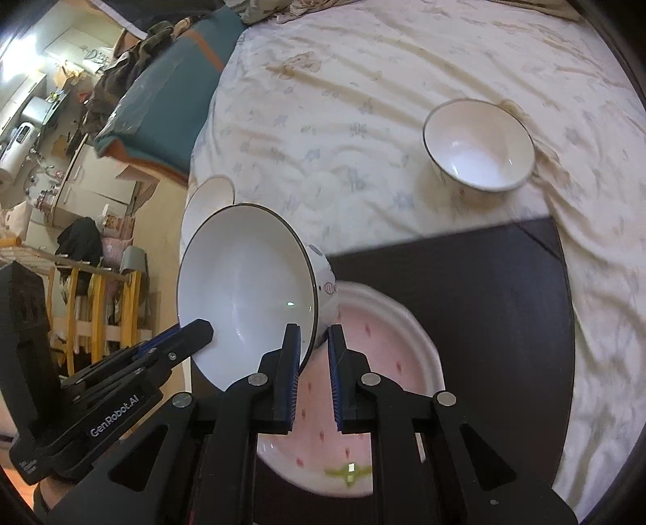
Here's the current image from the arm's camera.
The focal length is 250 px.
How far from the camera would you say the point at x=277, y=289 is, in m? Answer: 0.157
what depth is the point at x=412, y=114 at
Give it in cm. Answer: 24.2
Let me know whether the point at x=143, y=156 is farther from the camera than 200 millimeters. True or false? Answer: True.
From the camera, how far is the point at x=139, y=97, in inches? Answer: 11.8
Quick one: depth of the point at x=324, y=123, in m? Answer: 0.304
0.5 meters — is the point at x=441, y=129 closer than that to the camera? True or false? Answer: True.
